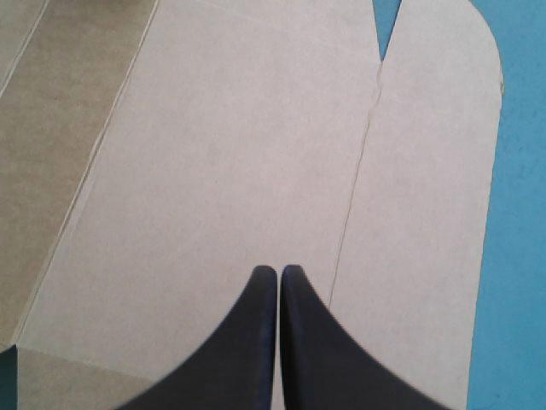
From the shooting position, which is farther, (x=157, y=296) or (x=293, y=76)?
(x=293, y=76)

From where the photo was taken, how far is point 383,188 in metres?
0.316

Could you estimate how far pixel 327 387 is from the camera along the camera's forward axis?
0.213 ft

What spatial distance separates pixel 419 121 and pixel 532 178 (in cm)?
9.5

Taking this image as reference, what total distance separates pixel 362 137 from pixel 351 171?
3.0 centimetres

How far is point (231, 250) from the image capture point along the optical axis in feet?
0.968

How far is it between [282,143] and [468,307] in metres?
0.175

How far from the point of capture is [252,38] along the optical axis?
34.5 cm

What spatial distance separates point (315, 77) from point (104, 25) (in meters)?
0.174

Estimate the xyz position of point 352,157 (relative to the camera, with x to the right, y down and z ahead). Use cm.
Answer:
(6.2, -2.1, 32.1)

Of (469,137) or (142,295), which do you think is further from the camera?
(469,137)

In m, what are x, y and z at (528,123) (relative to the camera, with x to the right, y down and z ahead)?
(0.204, -0.049, 0.338)

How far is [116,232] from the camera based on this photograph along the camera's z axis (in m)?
0.293

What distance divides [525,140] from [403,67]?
0.362 ft

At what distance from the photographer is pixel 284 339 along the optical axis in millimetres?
99

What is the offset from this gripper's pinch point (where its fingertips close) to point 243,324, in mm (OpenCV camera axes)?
(-7, -4, -36)

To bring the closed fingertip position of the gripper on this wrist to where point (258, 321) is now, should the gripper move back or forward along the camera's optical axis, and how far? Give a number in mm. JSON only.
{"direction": "back", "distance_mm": 34}

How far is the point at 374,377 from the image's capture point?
0.068 metres

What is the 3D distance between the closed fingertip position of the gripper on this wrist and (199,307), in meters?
0.175

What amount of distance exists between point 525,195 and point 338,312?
170mm

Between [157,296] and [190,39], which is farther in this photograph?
[190,39]

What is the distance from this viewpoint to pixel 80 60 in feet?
1.082

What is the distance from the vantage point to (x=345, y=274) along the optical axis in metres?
0.296

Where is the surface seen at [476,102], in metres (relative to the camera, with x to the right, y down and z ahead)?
(0.164, -0.066, 0.342)

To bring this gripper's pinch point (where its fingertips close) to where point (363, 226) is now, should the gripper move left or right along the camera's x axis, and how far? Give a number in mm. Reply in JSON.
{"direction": "right", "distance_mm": 65}
